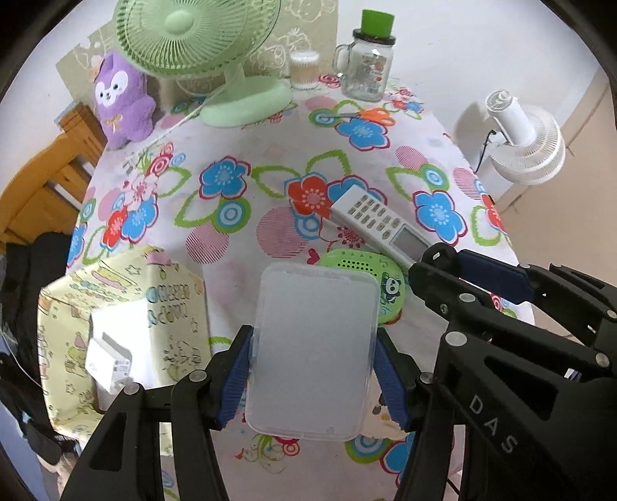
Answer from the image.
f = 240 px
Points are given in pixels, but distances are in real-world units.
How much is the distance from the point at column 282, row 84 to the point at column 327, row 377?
The distance is about 18.4 in.
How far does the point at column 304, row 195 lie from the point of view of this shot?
Its depth is about 10.8 in.
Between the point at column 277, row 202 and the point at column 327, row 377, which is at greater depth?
Probably the point at column 277, row 202.
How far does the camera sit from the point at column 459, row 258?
It's roughly 4.9 in from the lens.
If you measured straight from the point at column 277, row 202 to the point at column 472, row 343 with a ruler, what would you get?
Approximately 10.0 in.
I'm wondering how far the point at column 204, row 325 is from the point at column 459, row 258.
8.7 in or so.
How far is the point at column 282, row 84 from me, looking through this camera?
Estimated at 13.5 in.
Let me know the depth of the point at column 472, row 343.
Around 2.1 in.
